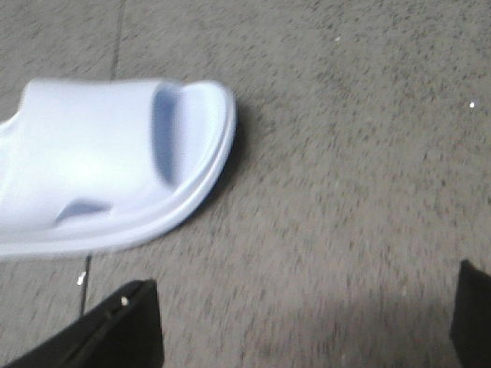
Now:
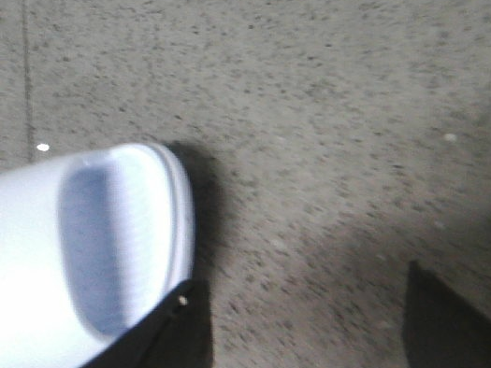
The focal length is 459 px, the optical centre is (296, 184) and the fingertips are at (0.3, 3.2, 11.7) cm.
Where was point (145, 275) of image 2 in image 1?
[190, 167]
